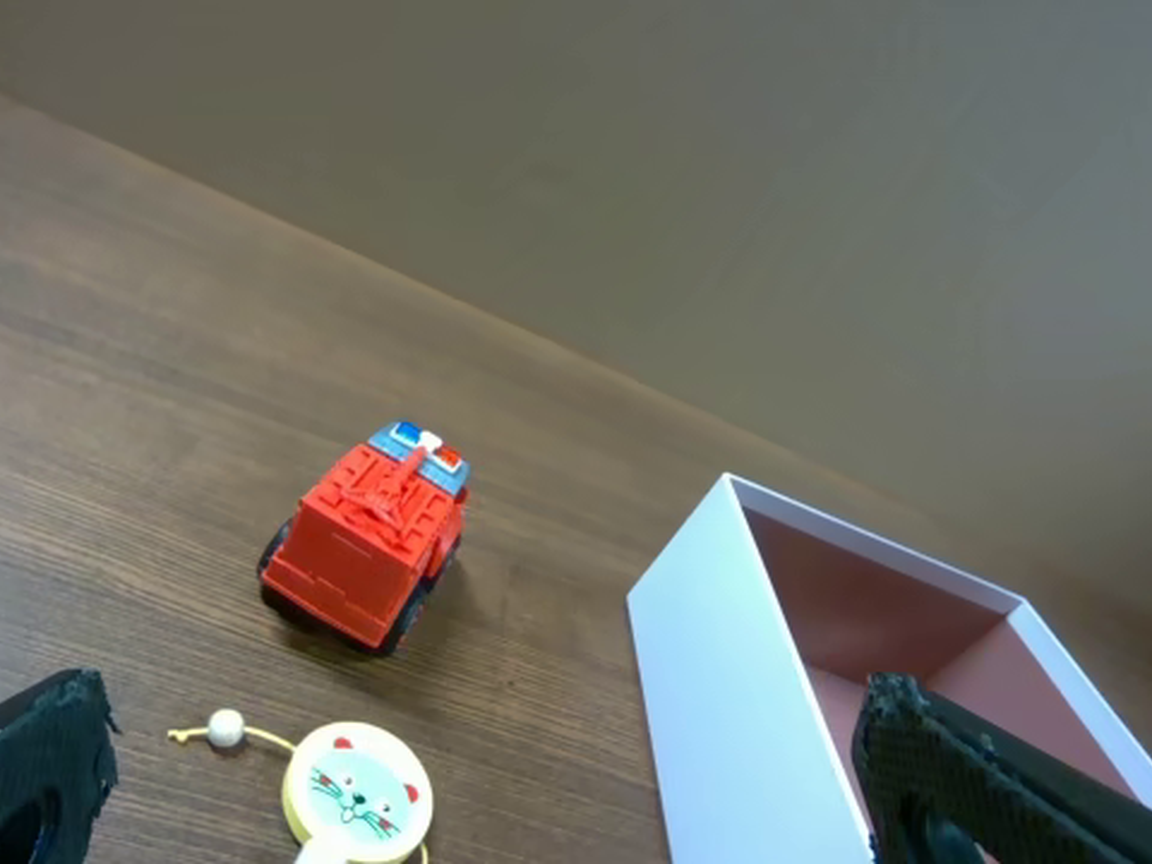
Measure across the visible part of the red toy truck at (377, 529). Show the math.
Real size ≈ 8.4 cm
Edges: (317, 620), (438, 438)
Size in the image = √((438 - 317)² + (620 - 438)²) = 219 px
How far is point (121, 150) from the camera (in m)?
0.567
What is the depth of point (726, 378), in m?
0.645
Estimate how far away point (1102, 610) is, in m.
0.706
